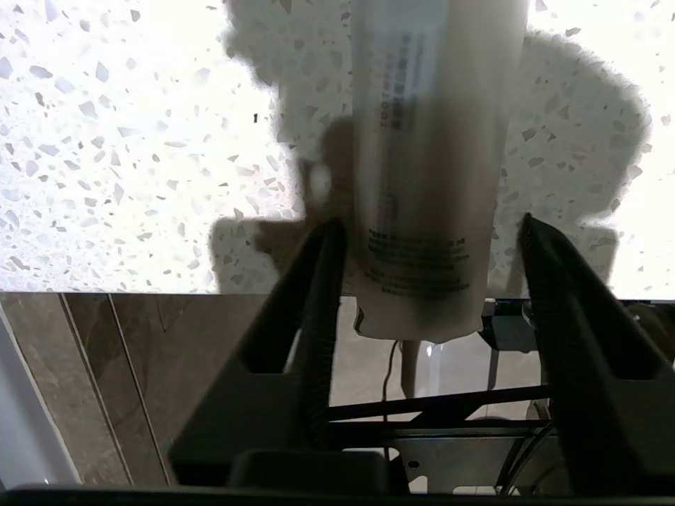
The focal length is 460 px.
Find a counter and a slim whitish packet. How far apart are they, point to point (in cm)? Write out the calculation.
Counter: pixel (88, 140), depth ≈ 11.7 cm
Slim whitish packet: pixel (425, 176), depth ≈ 11.4 cm
Difference across the image ≈ 8.6 cm
Depth difference = 11.7 − 11.4 = 0.3 cm
Straight-line distance = √(difference across the image² + depth difference²) = √(8.6² + 0.3²) = 8.6 cm
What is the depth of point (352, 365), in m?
1.20
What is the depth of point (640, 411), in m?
0.08
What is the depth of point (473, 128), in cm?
11.1
